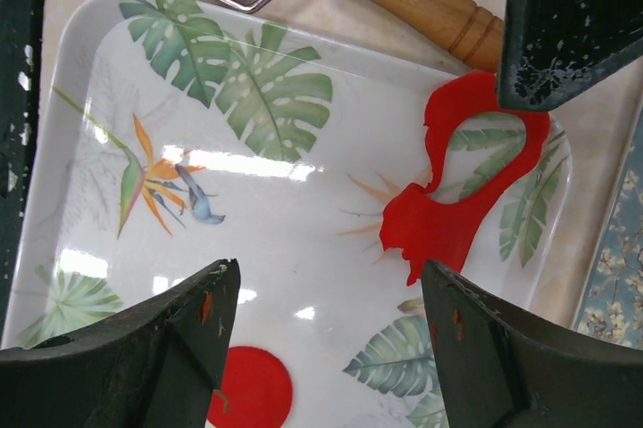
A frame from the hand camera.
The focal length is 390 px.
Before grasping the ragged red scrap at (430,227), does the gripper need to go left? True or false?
false
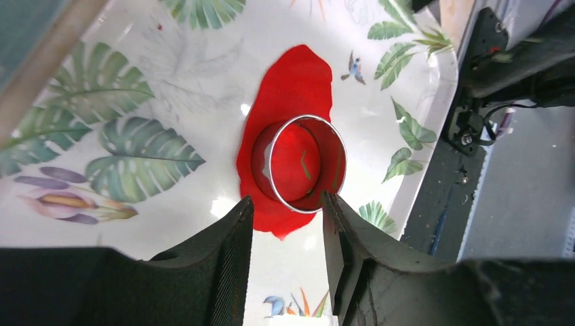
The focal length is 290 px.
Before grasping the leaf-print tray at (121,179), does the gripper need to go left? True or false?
true
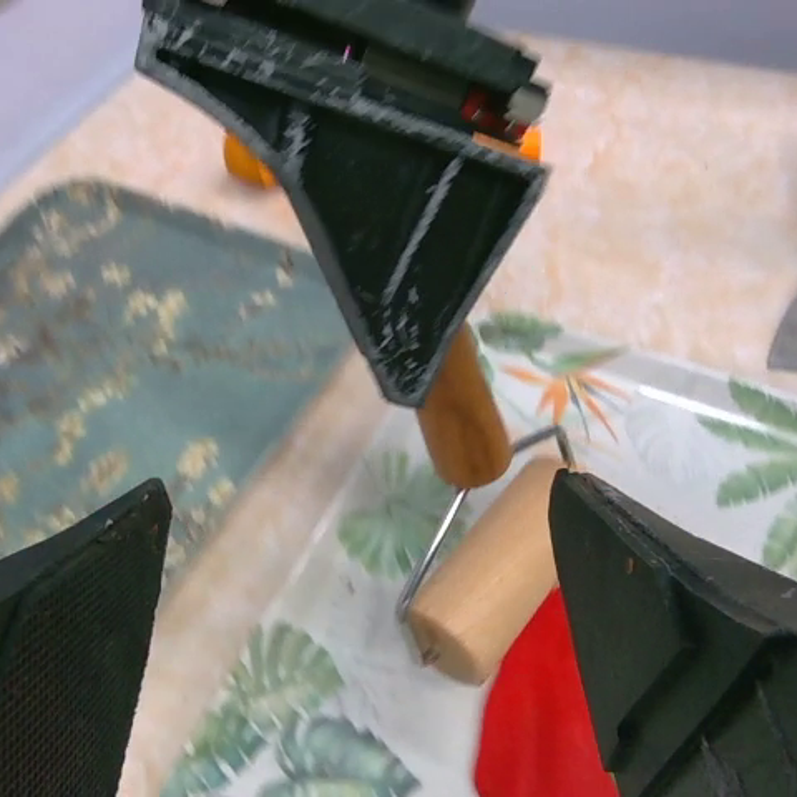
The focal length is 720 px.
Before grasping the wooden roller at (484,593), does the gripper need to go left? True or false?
false
